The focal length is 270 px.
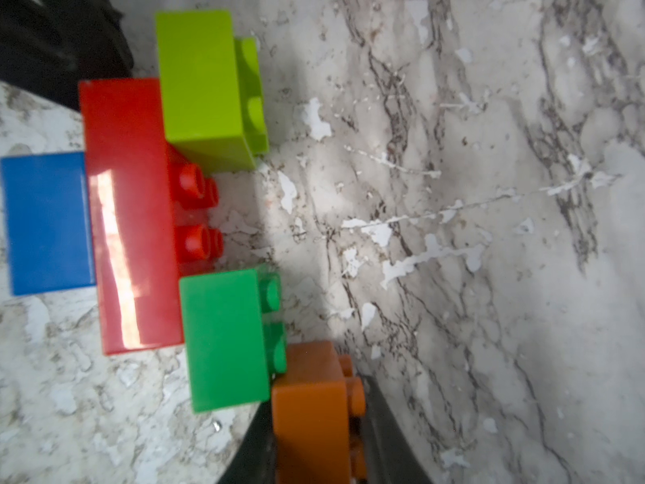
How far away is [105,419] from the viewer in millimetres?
92

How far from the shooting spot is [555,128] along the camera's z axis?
11.7 centimetres

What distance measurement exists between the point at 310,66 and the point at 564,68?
10.9cm

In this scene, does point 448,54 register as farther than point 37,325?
Yes

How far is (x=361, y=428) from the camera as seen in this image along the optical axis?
0.078 metres

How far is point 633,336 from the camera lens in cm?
12.0

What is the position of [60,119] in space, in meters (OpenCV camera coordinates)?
(-0.092, -0.040, 0.091)

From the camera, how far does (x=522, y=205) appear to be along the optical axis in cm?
11.4

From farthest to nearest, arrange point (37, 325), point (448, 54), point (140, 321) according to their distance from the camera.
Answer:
point (448, 54), point (37, 325), point (140, 321)

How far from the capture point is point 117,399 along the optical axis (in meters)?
0.092

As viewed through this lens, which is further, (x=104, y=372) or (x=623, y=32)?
(x=623, y=32)

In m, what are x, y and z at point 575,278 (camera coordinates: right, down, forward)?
(0.106, 0.014, 0.117)

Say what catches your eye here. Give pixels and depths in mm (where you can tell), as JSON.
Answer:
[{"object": "orange brick", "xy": [311, 414], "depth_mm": 71}, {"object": "blue brick", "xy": [48, 222], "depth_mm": 68}, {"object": "lime brick", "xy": [202, 84]}, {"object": "long red brick", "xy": [126, 217]}, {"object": "green brick", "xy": [225, 340]}]

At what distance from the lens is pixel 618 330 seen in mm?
119

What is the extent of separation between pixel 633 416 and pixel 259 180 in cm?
18.1

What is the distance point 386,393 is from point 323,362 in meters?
0.037

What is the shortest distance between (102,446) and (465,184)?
16.1cm

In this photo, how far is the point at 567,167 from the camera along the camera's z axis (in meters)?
0.117
